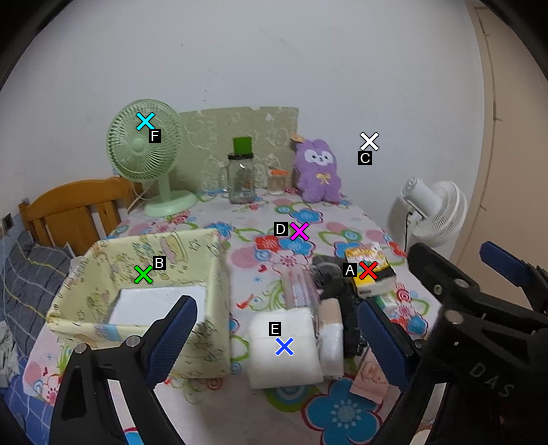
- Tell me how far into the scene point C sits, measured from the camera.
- 66.6 centimeters.
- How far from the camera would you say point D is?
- 45.4 centimeters.
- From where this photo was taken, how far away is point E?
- 19.3 centimeters.
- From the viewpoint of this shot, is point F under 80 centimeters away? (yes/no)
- Yes.
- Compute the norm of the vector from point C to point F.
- 71.6 centimeters.
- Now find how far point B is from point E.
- 21.8 centimeters.
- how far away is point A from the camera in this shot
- 22.6 centimeters.
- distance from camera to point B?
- 25.9 centimeters.
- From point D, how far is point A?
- 24.0 centimeters.
